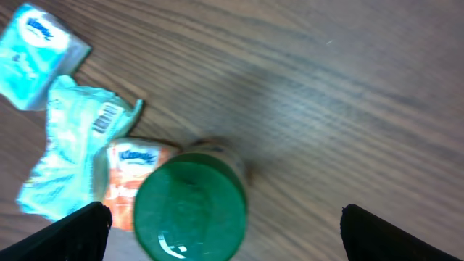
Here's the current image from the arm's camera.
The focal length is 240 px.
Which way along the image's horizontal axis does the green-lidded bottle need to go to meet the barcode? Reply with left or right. Left.
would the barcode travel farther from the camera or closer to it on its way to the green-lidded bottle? Closer.
